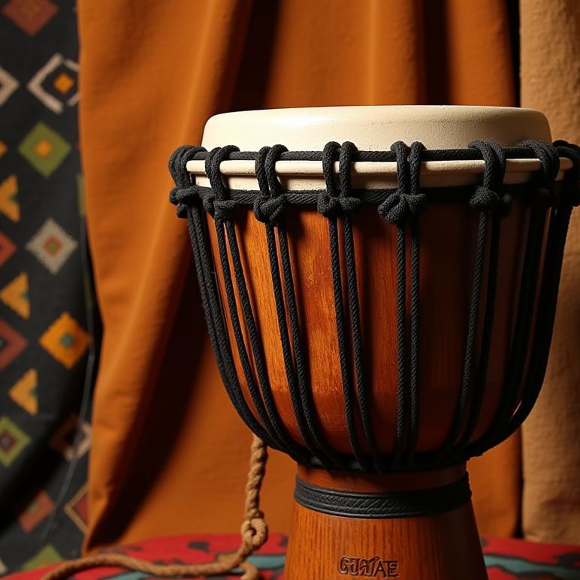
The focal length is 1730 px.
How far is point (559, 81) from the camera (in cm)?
175.5
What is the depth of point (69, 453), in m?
1.991
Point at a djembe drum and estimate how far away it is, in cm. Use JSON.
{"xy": [382, 360], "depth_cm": 141.6}
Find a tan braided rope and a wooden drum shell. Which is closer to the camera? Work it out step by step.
Tan braided rope: at (150, 567), depth ≈ 176.1 cm
Wooden drum shell: at (382, 315), depth ≈ 140.1 cm
Compare the depths: 140.1 < 176.1
Answer: wooden drum shell
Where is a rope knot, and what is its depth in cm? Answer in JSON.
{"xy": [402, 206], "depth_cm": 134.8}
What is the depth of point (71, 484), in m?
1.985
